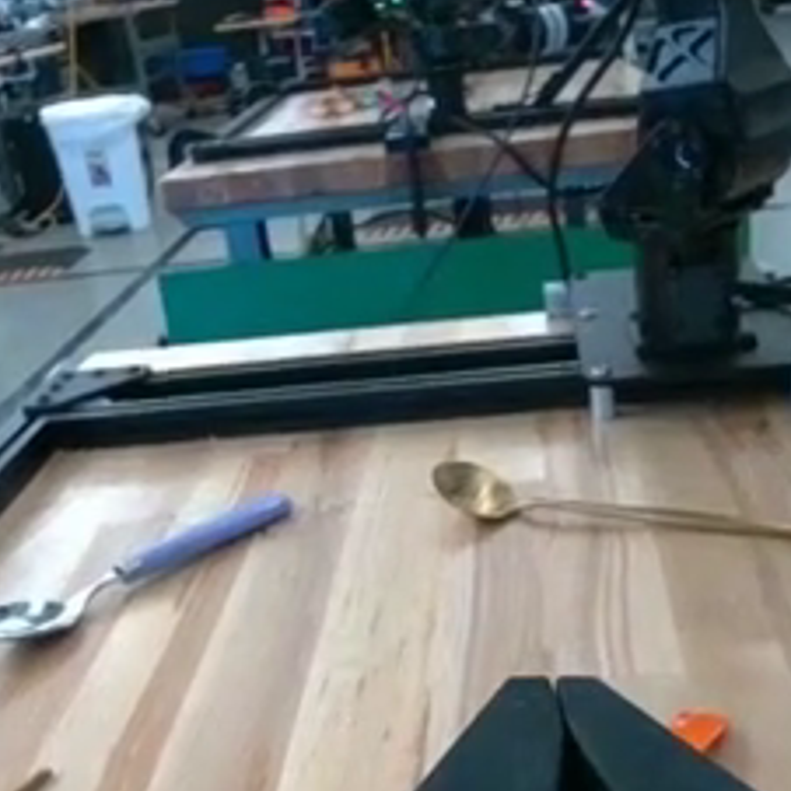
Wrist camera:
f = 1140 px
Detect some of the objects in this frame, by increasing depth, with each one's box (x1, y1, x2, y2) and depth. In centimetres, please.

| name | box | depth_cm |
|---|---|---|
| white trash bin | [38, 94, 150, 238] | 499.2 |
| black computer tower | [0, 108, 74, 224] | 520.5 |

